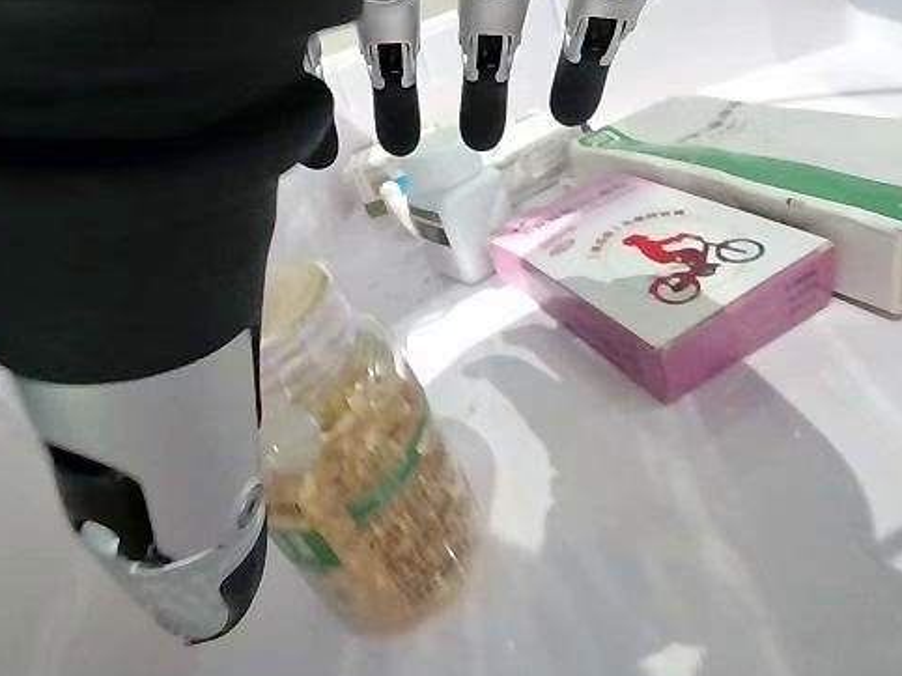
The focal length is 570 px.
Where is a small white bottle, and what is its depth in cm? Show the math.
Location: (454, 193)
Edges: (415, 225), (504, 185)
Size in the image = sqrt((504 - 415)^2 + (225 - 185)^2) = 98 px
Real size ≈ 5.1 cm
Distance from the camera = focal length * real size / size in the image = 570 * 5.1 / 98 = 29.7 cm
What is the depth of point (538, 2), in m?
0.382
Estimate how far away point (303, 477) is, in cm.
14.7
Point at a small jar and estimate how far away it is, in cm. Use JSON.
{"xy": [359, 436], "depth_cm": 15.0}
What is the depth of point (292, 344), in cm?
14.6
